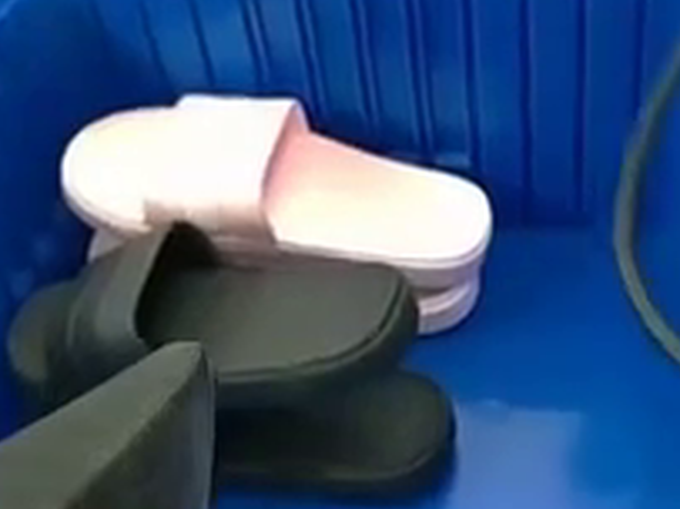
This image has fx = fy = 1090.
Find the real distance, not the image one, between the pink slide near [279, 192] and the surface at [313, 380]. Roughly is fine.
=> 14 cm
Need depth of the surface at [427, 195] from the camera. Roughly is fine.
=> 65 cm
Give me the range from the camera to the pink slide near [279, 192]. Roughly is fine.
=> 63 cm
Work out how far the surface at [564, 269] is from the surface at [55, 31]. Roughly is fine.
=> 34 cm
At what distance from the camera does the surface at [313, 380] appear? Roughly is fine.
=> 53 cm
